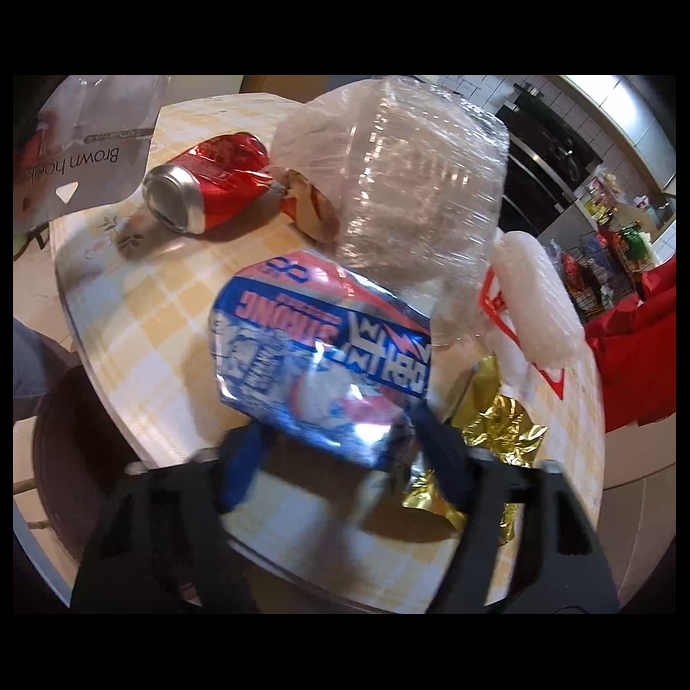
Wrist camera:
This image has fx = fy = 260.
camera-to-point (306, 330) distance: 0.11 metres
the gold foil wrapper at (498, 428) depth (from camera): 0.15 metres
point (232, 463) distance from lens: 0.07 metres
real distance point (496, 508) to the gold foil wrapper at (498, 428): 0.12 metres
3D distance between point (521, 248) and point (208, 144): 0.26 metres
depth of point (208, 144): 0.14 metres
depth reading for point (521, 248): 0.15 metres
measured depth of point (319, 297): 0.12 metres
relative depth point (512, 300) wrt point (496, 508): 0.11 metres
